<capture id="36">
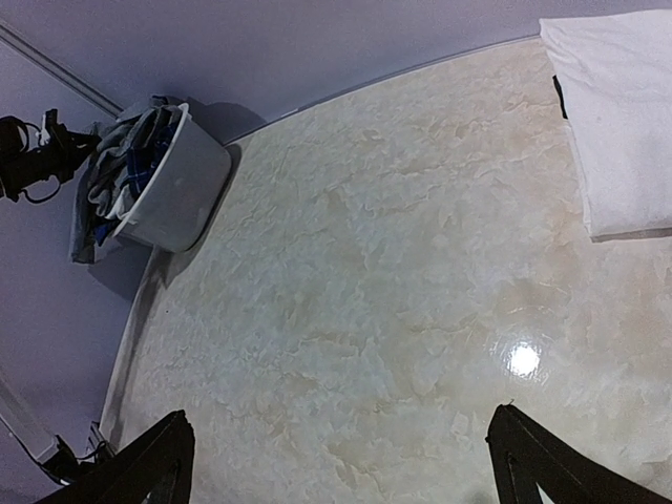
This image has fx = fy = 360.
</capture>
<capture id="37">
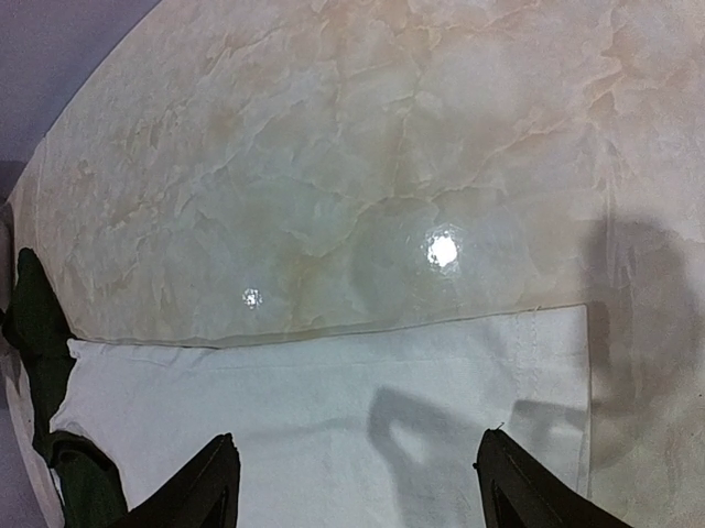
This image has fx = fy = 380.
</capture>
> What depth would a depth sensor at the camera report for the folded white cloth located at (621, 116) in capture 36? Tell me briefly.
Somewhere near 8.3 in.
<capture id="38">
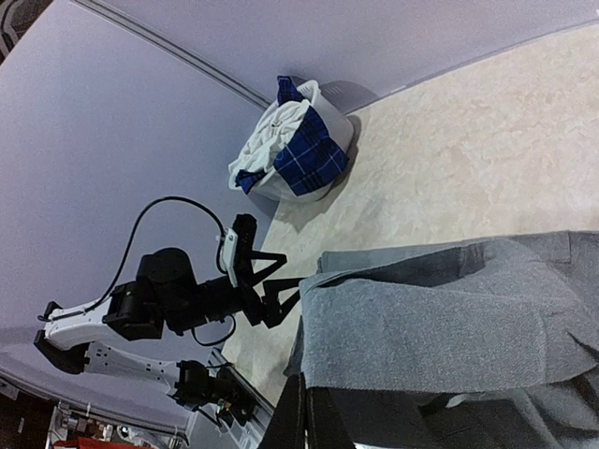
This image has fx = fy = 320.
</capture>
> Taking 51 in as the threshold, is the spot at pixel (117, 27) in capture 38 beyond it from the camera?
nope
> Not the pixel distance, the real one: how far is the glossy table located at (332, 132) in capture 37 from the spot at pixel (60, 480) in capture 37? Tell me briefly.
Somewhere around 21.5 in.
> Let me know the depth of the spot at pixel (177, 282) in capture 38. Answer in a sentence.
The depth is 14.9 in.
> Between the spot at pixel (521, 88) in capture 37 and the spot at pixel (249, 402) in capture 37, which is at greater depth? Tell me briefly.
Farther: the spot at pixel (249, 402) in capture 37
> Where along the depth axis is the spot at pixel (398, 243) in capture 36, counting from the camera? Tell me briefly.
13.9 in or so.
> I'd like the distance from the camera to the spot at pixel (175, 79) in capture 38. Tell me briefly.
About 31.6 in.
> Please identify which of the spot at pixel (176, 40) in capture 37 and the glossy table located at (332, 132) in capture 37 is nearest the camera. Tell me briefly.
Closer: the glossy table located at (332, 132) in capture 37
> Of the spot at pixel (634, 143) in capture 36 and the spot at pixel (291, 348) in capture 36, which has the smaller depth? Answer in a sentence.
Pretty sure it's the spot at pixel (634, 143) in capture 36.
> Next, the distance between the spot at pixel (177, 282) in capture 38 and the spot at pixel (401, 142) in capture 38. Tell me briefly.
Roughly 18.1 in.
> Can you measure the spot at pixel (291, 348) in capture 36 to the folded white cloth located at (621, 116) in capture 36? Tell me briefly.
Roughly 15.3 in.
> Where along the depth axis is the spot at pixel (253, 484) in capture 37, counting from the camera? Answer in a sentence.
Its depth is about 7.2 in.
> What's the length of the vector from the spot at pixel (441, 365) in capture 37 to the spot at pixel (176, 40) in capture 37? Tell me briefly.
Roughly 10.9 in.
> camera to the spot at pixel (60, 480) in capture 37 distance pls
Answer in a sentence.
The spot at pixel (60, 480) in capture 37 sits about 13.2 in away.
